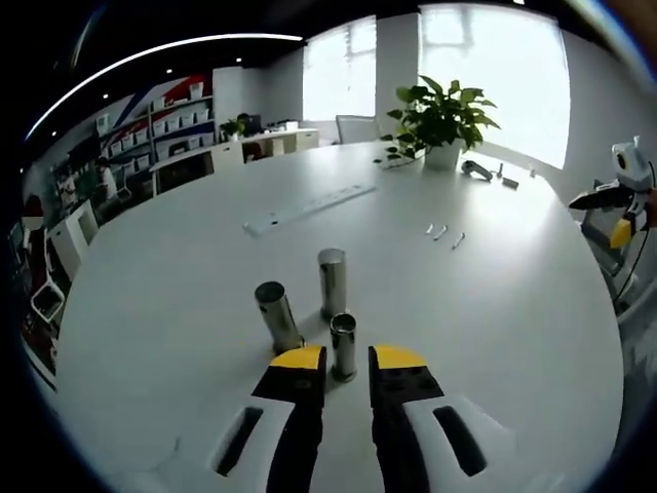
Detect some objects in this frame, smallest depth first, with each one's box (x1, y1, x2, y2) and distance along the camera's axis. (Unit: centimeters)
metal cylinder: [330, 313, 356, 382], 10.9 cm
metal cylinder: [255, 281, 304, 354], 12.2 cm
metal cylinder: [318, 249, 347, 321], 14.9 cm
green potted plant: [382, 76, 500, 168], 59.0 cm
office chair: [336, 115, 381, 144], 141.8 cm
green potted plant: [220, 118, 245, 141], 229.6 cm
white storage bin: [182, 113, 194, 127], 291.3 cm
white storage bin: [196, 109, 209, 123], 308.7 cm
white storage bin: [188, 136, 200, 150], 316.2 cm
white storage bin: [201, 132, 214, 147], 335.7 cm

